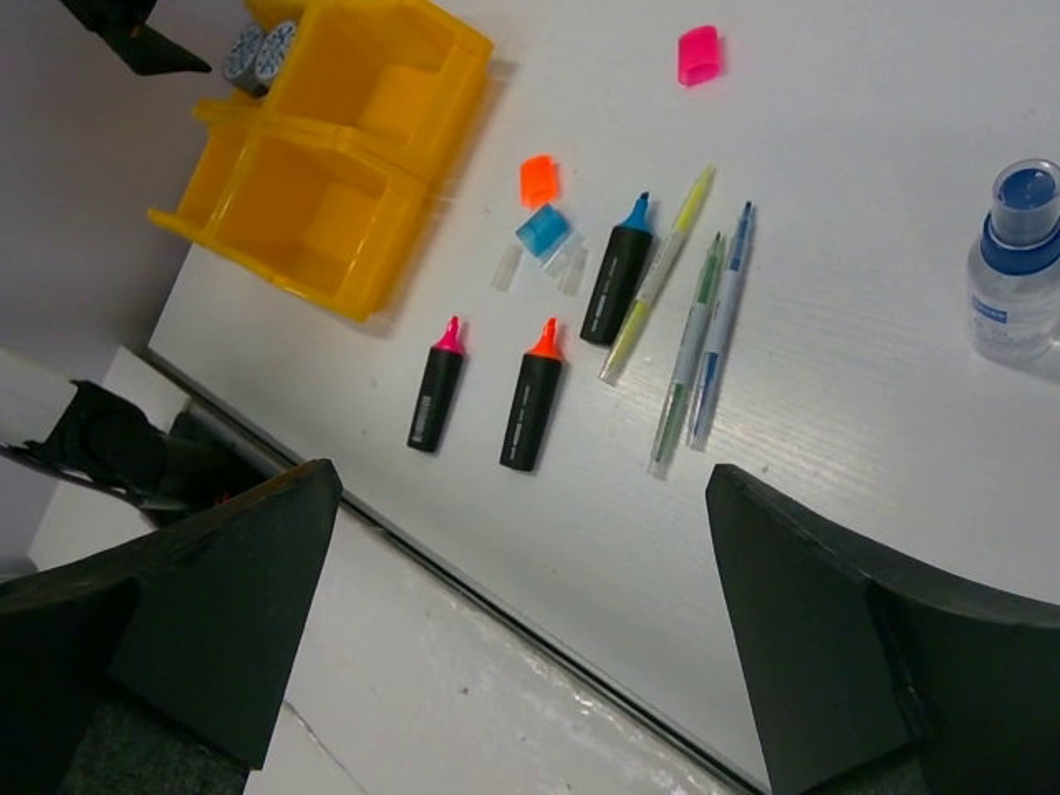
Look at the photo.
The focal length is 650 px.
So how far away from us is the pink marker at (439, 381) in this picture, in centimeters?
46
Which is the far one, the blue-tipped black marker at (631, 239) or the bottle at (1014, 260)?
blue-tipped black marker
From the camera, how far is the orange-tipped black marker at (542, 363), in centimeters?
41
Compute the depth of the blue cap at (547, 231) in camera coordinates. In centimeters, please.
44
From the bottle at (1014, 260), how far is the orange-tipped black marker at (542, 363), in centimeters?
25
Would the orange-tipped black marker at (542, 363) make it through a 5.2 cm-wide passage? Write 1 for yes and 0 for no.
1
